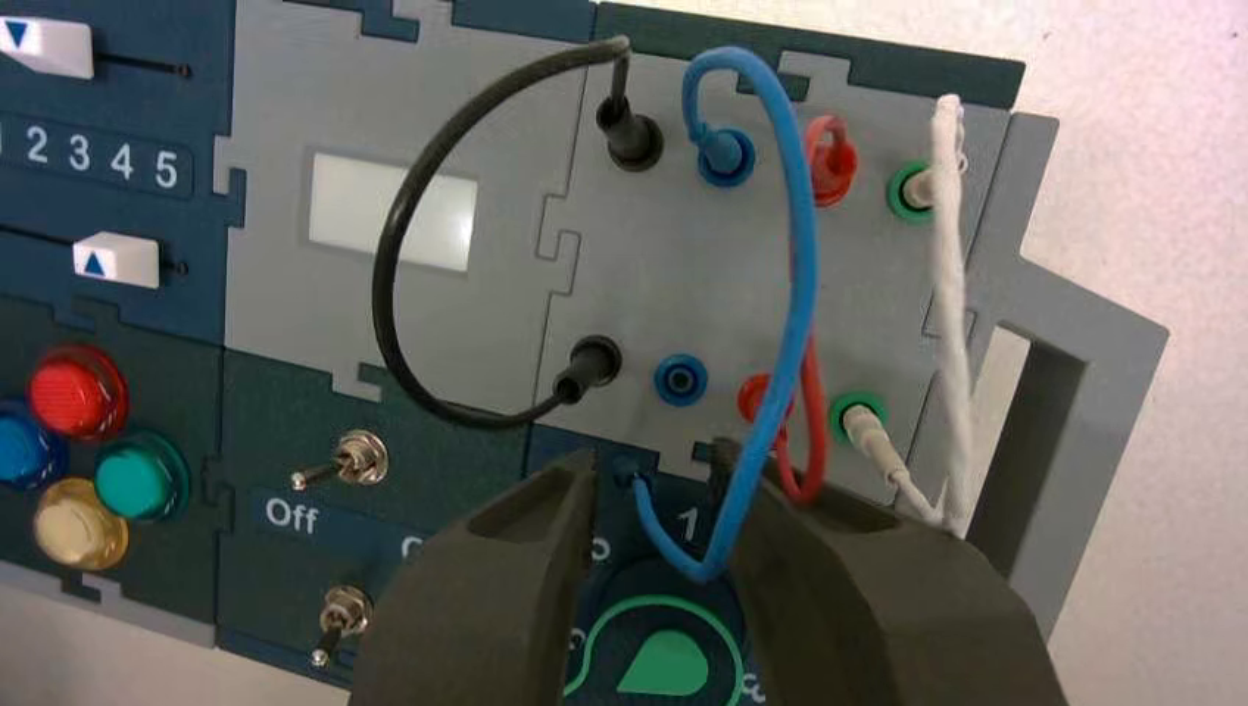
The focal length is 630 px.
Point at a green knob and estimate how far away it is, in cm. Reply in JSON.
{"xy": [140, 469], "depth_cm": 19.4}
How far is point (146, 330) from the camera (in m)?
0.193
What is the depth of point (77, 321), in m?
0.197
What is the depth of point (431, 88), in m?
0.162
